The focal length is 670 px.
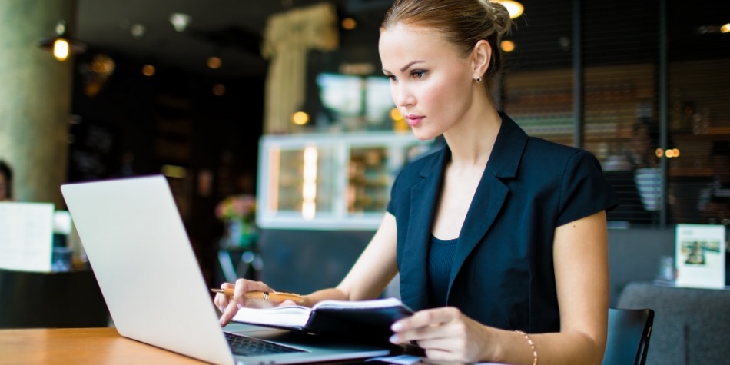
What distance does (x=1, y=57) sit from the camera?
3.94 meters

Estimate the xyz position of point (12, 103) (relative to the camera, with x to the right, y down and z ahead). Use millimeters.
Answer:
(-2098, -471, 3961)

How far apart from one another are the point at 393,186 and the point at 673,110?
3016 millimetres

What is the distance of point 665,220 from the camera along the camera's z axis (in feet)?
12.7

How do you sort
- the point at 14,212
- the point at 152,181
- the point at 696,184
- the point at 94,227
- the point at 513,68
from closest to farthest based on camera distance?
the point at 152,181, the point at 94,227, the point at 513,68, the point at 14,212, the point at 696,184

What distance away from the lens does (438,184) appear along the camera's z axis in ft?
4.63

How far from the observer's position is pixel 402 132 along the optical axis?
6719 mm

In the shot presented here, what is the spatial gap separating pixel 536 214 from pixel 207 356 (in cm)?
64

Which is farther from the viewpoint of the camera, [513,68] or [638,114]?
[638,114]

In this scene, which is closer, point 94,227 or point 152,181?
point 152,181

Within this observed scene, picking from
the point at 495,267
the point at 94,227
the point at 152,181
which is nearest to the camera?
the point at 152,181

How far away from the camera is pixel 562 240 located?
1.19 meters

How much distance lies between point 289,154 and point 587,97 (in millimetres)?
3708

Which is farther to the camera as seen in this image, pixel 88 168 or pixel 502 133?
pixel 88 168

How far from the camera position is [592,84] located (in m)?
4.29

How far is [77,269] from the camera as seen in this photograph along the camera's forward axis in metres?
3.45

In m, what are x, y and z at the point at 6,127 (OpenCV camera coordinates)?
(-2.14, -0.33, 3.98)

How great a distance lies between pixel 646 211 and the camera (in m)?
3.95

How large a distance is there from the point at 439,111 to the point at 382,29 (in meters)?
0.21

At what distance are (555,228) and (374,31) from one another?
24.0 ft

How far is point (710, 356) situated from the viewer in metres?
2.64

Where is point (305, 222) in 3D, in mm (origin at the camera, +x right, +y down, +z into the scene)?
(-608, 408, 6793)

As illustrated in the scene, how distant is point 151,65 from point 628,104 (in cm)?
816
